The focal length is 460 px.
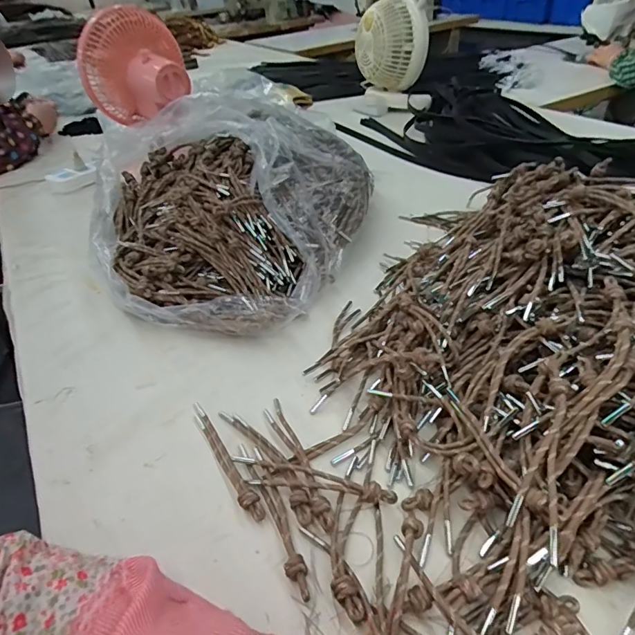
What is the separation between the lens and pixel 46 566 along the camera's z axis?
298 mm

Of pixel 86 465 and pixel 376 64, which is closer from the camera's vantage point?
pixel 86 465

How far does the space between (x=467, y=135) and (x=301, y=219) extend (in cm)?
56.4

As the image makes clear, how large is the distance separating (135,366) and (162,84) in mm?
917

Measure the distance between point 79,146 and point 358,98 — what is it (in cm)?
82.3

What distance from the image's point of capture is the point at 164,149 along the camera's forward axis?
2.517 ft

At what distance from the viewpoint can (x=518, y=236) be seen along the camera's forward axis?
0.54 metres

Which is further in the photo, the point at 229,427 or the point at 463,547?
the point at 229,427

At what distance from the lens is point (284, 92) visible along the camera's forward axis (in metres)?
1.19

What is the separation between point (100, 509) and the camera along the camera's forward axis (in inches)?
16.06

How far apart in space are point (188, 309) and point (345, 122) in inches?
37.03

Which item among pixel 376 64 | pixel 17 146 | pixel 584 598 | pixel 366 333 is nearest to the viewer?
pixel 584 598

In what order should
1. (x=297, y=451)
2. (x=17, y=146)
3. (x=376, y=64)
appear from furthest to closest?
(x=376, y=64)
(x=17, y=146)
(x=297, y=451)

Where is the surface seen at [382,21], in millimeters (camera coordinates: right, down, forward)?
(165, -755, 1178)

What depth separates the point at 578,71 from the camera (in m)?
1.68

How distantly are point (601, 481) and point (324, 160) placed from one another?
0.55m

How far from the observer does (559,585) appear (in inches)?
13.23

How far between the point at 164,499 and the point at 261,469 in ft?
0.29

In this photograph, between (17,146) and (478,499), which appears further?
(17,146)

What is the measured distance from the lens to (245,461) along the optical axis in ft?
1.40

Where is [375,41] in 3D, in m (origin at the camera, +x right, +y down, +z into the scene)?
(0.152, -0.725, 1.212)

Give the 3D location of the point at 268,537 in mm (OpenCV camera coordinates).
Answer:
(-40, 178, 374)

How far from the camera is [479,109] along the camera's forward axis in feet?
3.95
